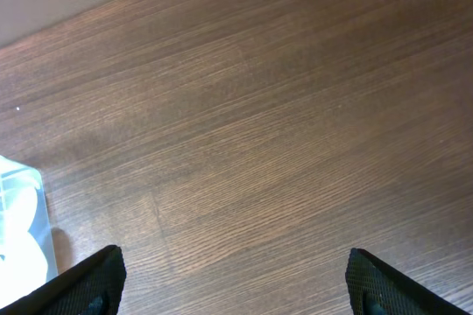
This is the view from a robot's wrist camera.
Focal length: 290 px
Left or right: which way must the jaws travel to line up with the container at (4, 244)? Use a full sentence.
The side of the gripper that the container at (4, 244) is on is the left.
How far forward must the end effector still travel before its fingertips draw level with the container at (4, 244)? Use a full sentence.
Projected onto the approach axis, the distance from the fingertips to the container at (4, 244) comes to 0.172 m.
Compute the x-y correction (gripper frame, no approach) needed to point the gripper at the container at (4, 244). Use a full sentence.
To line the gripper up with the container at (4, 244) in its own frame, it should move 0.259 m left and 0.149 m down.
